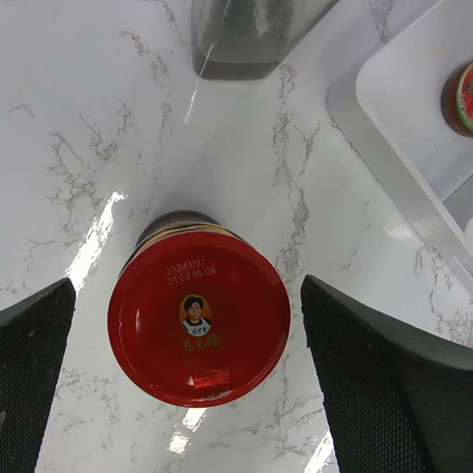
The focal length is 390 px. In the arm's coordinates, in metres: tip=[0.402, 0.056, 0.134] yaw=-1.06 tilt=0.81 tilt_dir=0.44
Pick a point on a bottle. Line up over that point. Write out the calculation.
Bottle: at (470, 101)
Spot straight below the gripper: (185, 286)
Gap right in the picture ~ 0.185 m
Gap up in the picture ~ 0.096 m
Picture right, in the arm's axes = (cos(yaw), sin(yaw)) = (cos(-1.06), sin(-1.06)) = (0.489, -0.872)
Picture up, in the arm's axes = (-sin(yaw), cos(yaw)) = (0.872, 0.489)
Move = gap right * picture right + gap up * picture up = 0.185 * (0.489, -0.872) + 0.096 * (0.872, 0.489) = (0.174, -0.114) m
Target = tip + move = (0.402, 0.056) + (0.174, -0.114) = (0.576, -0.058) m
Length of the move = sqrt(0.174**2 + (-0.114)**2) = 0.208 m
Lined up before moving (within 0.02 m)? 0.208 >= 0.02, so no
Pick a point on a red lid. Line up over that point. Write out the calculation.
Red lid: at (198, 314)
Spot straight below the gripper: (185, 286)
Gap right in the picture ~ 0.004 m
Gap up in the picture ~ -0.008 m
Picture right, in the arm's axes = (cos(yaw), sin(yaw)) = (cos(-1.06), sin(-1.06)) = (0.489, -0.872)
Picture up, in the arm's axes = (-sin(yaw), cos(yaw)) = (0.872, 0.489)
Move = gap right * picture right + gap up * picture up = 0.004 * (0.489, -0.872) + (-0.008) * (0.872, 0.489) = (-0.005, -0.007) m
Target = tip + move = (0.402, 0.056) + (-0.005, -0.007) = (0.397, 0.049) m
Length of the move = sqrt((-0.005)**2 + (-0.007)**2) = 0.009 m
Lined up before moving (within 0.02 m)? 0.009 < 0.02, so yes
